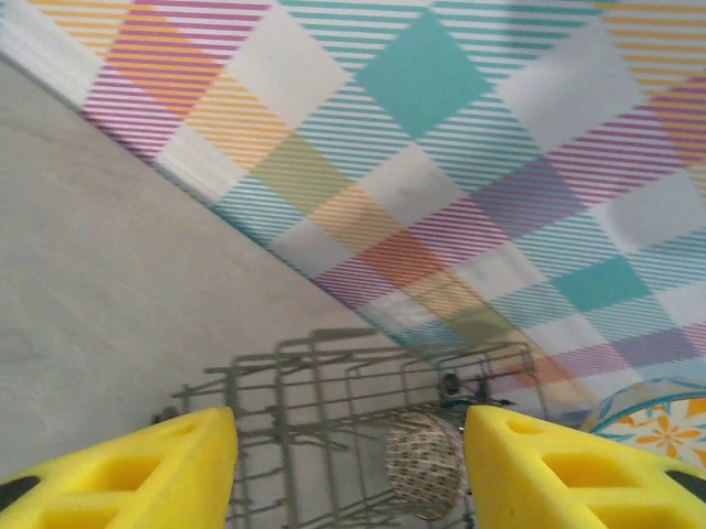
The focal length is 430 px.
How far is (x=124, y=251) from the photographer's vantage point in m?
0.448

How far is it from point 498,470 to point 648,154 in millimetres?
421

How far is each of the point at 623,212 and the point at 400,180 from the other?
0.231 m

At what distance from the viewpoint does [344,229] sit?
0.544 m

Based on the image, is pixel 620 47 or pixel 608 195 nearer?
pixel 620 47

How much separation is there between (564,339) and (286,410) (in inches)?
16.50

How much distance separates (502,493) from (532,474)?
0.013 m

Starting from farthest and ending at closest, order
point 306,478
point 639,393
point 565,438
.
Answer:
1. point 306,478
2. point 639,393
3. point 565,438

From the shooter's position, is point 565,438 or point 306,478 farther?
point 306,478

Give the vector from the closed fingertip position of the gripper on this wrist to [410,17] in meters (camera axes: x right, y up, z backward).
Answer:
(0.050, 0.231, -0.244)

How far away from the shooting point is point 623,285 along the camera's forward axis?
0.525 meters

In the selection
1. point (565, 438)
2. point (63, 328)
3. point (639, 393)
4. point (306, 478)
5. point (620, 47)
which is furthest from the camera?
point (306, 478)

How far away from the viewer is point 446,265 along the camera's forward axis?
1.835ft

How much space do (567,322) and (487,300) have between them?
11.9 centimetres

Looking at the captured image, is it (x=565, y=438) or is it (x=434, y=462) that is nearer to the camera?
(x=565, y=438)

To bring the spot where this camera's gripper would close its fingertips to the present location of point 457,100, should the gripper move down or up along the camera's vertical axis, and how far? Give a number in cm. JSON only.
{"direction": "up", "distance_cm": 18.2}

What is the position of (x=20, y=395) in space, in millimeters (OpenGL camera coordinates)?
(-266, -105, -349)

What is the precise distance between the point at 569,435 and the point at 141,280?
0.453 metres

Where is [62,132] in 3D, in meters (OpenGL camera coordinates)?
(-0.296, 0.139, -0.446)

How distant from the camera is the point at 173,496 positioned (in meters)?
0.062

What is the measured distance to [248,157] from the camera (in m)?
0.480

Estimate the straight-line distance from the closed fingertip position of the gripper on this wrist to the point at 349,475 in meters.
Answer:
0.499

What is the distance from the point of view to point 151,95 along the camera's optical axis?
1.446ft

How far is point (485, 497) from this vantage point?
8.1 centimetres

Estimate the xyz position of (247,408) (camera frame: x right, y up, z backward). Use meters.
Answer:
(-0.109, -0.157, -0.477)

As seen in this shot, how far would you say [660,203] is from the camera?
1.393ft

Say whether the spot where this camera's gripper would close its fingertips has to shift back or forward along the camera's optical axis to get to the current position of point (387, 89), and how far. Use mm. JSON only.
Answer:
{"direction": "forward", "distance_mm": 295}
